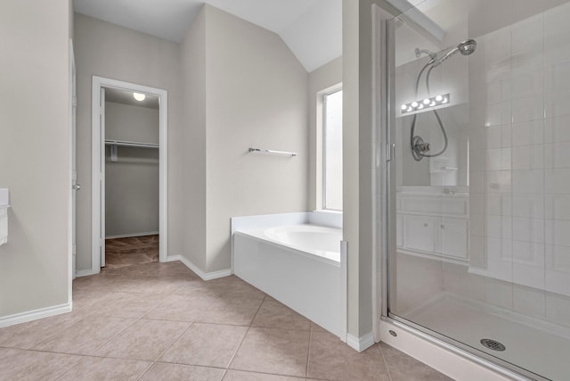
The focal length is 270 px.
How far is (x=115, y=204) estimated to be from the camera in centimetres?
457

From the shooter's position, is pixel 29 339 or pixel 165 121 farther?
pixel 165 121

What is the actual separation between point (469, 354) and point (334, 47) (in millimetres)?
2774

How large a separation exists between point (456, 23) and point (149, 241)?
14.8 feet

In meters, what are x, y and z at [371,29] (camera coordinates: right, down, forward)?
(0.49, -0.91, 1.53)

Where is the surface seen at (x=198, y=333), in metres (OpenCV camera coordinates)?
(-0.52, 0.86, 1.63)

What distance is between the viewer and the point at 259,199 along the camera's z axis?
2861 millimetres

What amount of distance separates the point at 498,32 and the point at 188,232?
3029 mm

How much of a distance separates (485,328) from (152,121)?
16.5ft

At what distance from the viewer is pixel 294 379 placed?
123 centimetres

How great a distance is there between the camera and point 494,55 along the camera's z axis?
64.7 inches

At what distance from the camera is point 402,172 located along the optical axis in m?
1.65

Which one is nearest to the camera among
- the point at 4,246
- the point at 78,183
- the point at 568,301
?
the point at 568,301

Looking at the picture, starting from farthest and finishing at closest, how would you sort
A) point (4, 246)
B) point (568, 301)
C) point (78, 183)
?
1. point (78, 183)
2. point (4, 246)
3. point (568, 301)

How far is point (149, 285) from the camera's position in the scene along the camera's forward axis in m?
2.42

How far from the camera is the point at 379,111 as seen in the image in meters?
1.58

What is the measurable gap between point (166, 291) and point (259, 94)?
208cm

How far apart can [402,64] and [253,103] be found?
1.56 metres

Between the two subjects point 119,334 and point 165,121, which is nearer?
point 119,334

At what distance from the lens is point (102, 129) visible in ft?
9.28

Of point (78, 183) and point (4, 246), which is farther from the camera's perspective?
point (78, 183)

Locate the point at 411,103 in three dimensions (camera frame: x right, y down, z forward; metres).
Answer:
(0.79, -0.54, 1.70)

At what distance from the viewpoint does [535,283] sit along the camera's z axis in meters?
1.52
